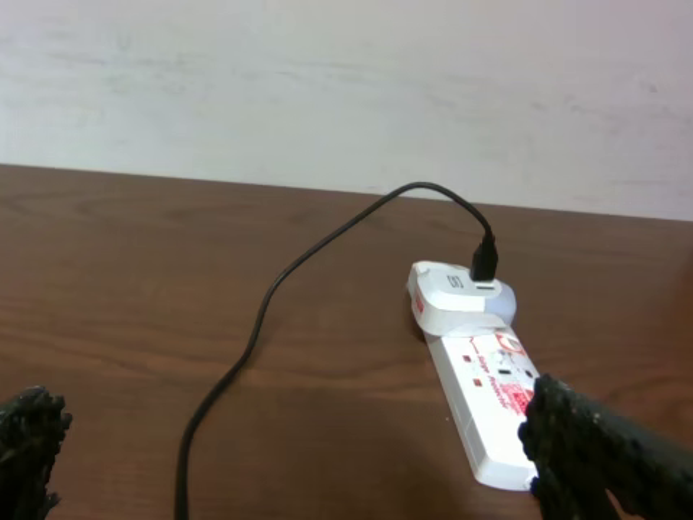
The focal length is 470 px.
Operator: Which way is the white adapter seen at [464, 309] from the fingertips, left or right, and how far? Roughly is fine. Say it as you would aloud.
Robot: thirteen centimetres right
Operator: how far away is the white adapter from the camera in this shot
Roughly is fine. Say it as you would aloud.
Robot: thirty-two centimetres
